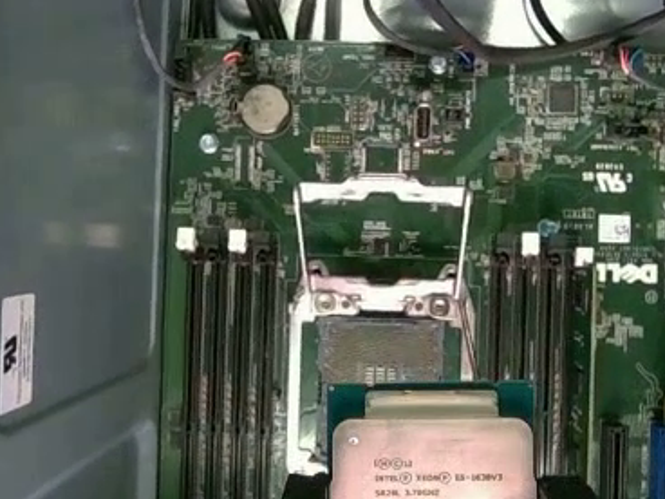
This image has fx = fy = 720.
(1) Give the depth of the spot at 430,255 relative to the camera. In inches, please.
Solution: 11.6 inches
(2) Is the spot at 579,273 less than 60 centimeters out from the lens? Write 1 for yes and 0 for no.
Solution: 1
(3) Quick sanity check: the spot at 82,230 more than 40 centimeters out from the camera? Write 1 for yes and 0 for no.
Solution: 0
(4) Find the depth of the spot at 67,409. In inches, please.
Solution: 9.0 inches
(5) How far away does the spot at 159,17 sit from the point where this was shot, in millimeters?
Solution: 288 millimeters
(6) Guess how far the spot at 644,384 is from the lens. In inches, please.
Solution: 11.2 inches
